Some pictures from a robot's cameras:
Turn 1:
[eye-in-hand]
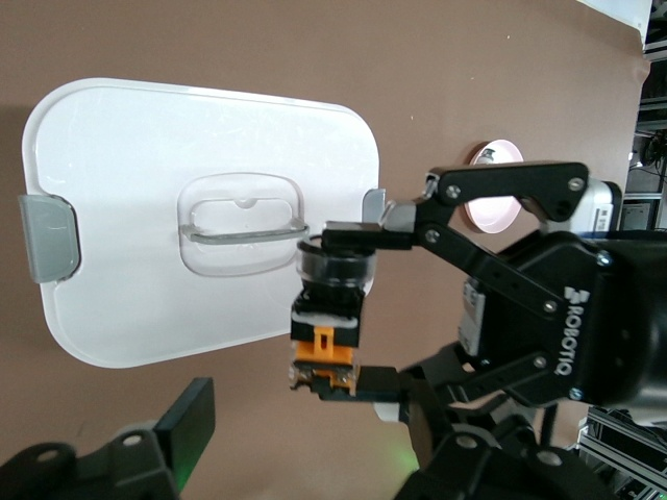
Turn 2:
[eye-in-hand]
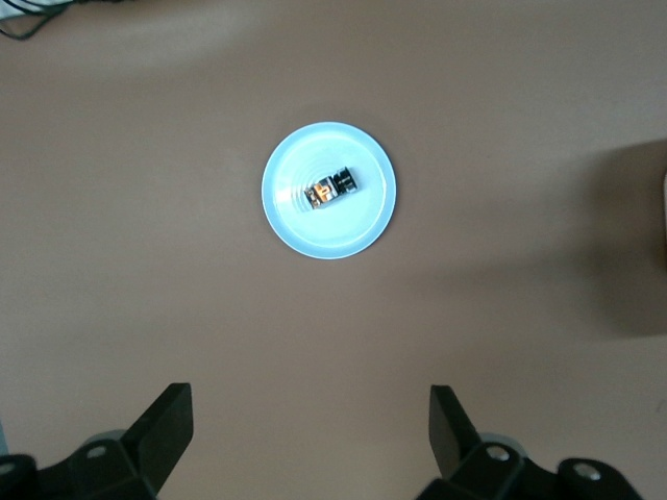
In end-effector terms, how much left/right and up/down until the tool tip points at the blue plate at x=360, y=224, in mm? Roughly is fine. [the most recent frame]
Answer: right: 42mm and up: 69mm
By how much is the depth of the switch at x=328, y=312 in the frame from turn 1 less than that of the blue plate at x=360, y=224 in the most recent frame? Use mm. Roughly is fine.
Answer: 407mm
